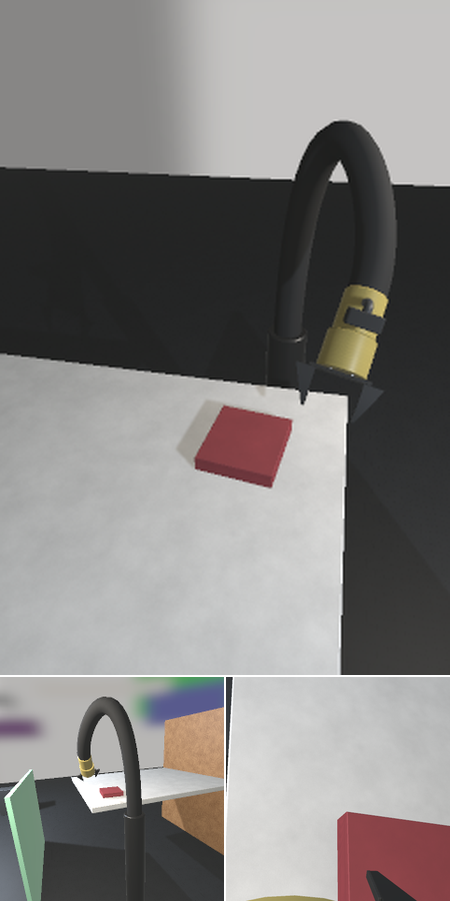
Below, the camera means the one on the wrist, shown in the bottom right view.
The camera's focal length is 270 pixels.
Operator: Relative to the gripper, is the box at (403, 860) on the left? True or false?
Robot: False
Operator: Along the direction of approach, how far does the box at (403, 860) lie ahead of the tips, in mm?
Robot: 97 millimetres
